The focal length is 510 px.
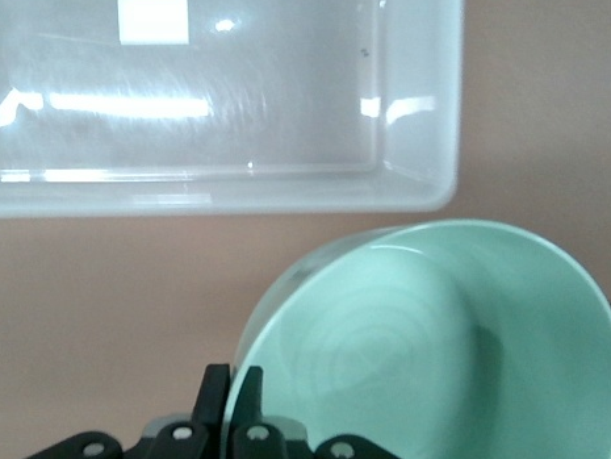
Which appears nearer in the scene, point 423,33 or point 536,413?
point 536,413

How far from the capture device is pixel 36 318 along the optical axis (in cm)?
34.6

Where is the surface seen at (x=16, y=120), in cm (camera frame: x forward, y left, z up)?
(32.3, 19.3, 7.3)

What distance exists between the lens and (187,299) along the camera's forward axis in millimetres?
356

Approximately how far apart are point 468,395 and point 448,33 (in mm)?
171

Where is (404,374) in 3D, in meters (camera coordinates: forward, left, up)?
(0.200, -0.037, -0.055)

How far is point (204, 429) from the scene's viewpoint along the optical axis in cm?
12.0

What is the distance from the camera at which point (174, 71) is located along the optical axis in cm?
33.0

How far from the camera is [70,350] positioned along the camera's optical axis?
35.2 centimetres

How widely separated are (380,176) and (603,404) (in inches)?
8.37

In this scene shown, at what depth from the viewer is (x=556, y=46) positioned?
36.0 centimetres

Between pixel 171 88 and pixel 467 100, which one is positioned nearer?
pixel 171 88

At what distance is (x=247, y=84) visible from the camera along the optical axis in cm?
33.7

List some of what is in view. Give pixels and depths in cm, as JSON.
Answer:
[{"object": "box", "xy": [168, 184], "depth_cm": 34.0}, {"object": "bowl", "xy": [443, 363], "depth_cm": 20.1}]

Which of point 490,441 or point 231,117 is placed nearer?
point 490,441

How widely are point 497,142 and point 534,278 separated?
0.218m

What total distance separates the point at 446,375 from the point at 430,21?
184mm

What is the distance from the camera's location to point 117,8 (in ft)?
1.049
